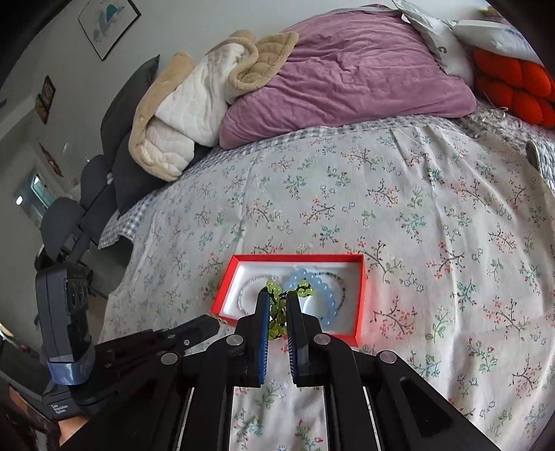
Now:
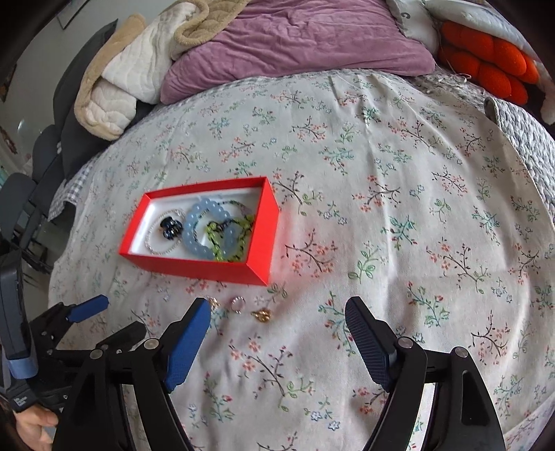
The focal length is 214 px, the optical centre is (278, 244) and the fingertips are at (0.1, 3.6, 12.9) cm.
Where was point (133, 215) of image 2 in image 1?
[218, 273]
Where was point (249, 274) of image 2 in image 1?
[351, 341]
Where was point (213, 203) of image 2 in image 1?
[311, 274]
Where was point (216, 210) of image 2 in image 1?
[315, 281]
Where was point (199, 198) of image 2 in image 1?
[295, 267]
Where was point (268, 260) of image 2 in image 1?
[360, 325]
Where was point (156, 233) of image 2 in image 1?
[249, 296]
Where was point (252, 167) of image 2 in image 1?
[336, 233]
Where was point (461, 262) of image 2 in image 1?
[509, 316]
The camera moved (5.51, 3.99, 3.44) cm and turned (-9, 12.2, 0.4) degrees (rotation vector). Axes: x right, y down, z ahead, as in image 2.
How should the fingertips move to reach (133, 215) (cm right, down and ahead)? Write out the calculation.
In image 1: (218, 273)
Lens distortion: too large to triangulate
Depth by eye ~ 23.0 cm
Right of the camera ~ -18.8 cm
Down from the camera ~ -3.7 cm
Offset = (right, down, depth) - fingertips = (-18.8, -3.7, 23.0) - (0.1, 3.6, 12.9) = (-18.9, -7.3, 10.1) cm
Is that point where the fingertips would close? no
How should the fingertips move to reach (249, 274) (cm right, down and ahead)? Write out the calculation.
In image 1: (351, 341)
Lens distortion: too large to triangulate
Depth by eye ~ 18.2 cm
Right of the camera = (x - centre x) * depth / focal length = (249 - 278) * 18.2 / 214 = -2.5 cm
Down from the camera = (y - centre y) * depth / focal length = (274 - 244) * 18.2 / 214 = 2.6 cm
Offset = (right, down, depth) - fingertips = (-2.5, 2.6, 18.2) - (0.1, 3.6, 12.9) = (-2.6, -1.0, 5.3) cm
Is that point where the fingertips would close? no
